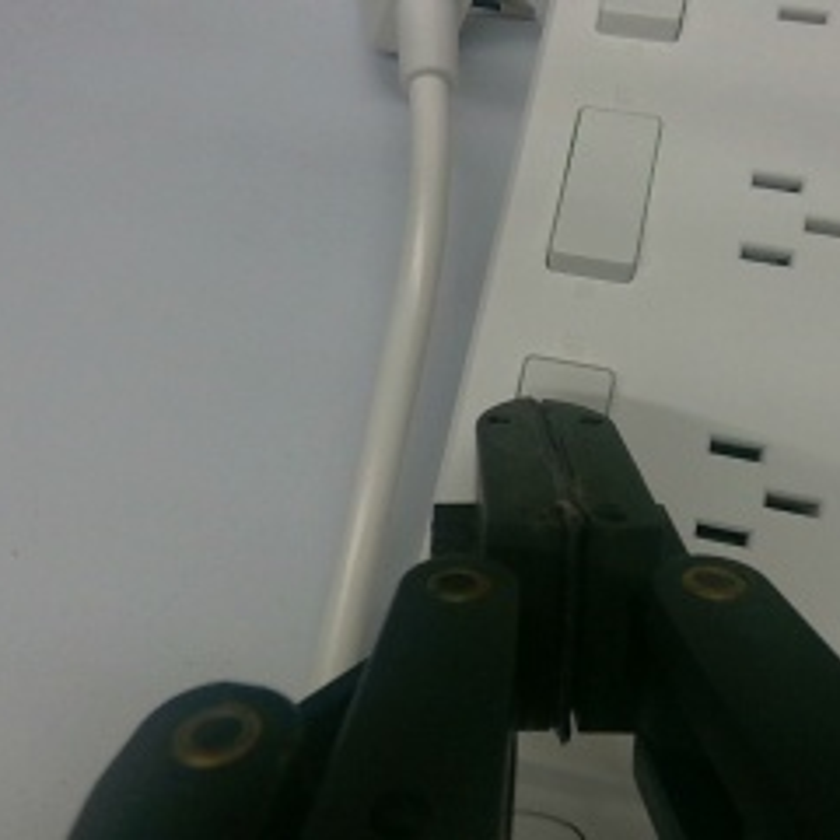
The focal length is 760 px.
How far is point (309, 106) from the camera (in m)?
0.160
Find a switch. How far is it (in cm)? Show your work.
Position in the image: (614, 148)
Opposite edges: (565, 186), (644, 202)
Size in the image = √((644 − 565)² + (202 − 186)²) = 81 px
Actual size ≈ 1.3 cm
Depth = focal length × actual size ÷ size in the image = 760 × 1.3 ÷ 81 = 12.2 cm
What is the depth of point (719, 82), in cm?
12.4
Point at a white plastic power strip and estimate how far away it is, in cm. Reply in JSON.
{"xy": [803, 351], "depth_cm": 11.4}
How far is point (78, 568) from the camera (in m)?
0.143
